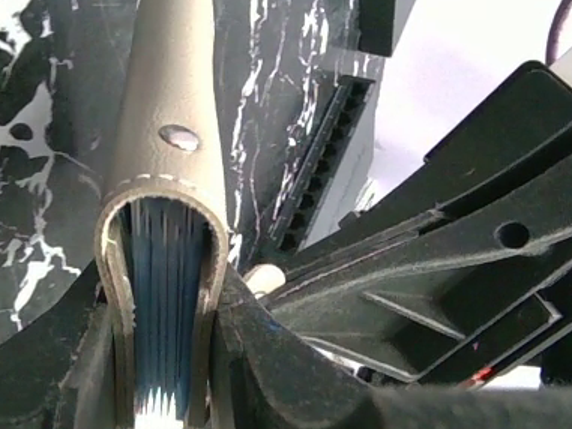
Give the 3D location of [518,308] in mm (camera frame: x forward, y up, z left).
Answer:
(222, -30, -72)

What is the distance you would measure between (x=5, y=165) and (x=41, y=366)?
0.100m

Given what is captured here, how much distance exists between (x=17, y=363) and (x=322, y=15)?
355 mm

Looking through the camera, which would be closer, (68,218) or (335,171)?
(68,218)

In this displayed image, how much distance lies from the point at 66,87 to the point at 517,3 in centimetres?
52.2

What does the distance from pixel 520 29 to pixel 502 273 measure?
459 mm

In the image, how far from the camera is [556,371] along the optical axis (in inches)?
12.72

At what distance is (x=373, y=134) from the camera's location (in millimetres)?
536

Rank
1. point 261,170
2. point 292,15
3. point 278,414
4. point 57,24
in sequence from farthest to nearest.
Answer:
point 261,170 > point 292,15 > point 57,24 > point 278,414

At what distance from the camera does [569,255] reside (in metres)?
0.211

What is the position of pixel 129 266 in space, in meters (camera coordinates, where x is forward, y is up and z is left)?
(0.107, -0.009, 0.026)

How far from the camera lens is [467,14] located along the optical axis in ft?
2.035

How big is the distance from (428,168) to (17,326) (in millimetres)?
137

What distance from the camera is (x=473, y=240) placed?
0.199 metres

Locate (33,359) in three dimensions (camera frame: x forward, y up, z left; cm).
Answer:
(8.4, -2.0, 3.4)

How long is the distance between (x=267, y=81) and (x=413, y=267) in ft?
0.579

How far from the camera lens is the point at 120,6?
0.643 feet

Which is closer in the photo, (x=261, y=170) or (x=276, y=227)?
(x=261, y=170)

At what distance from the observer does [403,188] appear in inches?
8.22

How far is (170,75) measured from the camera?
11.8 centimetres

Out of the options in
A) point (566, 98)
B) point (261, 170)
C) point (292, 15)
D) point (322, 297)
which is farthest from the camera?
point (261, 170)

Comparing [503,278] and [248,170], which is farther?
[248,170]

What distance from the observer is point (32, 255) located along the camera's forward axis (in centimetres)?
18.9
